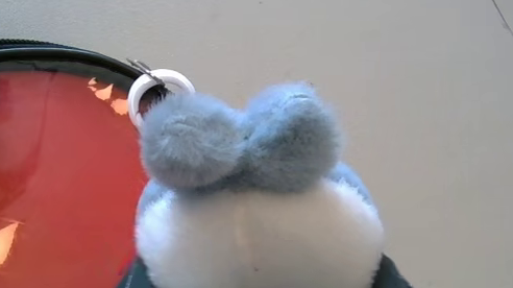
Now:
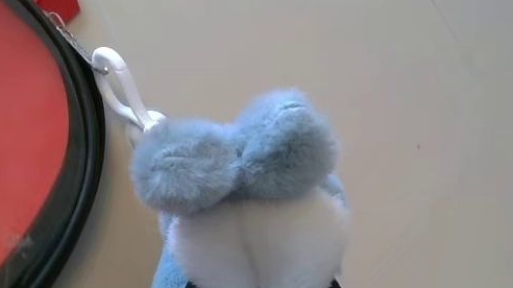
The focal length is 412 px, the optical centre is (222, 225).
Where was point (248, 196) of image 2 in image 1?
moved
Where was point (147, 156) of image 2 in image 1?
moved
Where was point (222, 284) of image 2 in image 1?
moved
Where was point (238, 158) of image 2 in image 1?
moved
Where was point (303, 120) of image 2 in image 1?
moved
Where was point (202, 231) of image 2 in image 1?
moved
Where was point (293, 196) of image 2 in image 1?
moved
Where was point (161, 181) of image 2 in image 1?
moved
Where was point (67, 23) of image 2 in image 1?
hidden
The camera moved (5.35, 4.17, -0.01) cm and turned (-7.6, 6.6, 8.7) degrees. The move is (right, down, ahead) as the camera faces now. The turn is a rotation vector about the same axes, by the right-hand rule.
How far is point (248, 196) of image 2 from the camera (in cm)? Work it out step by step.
Same point in image 1: it moved, so can't triangulate
Depth by eye ≈ 8.3 cm
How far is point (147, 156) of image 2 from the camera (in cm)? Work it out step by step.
Same point in image 1: it moved, so can't triangulate
Depth by eye ≈ 8.0 cm
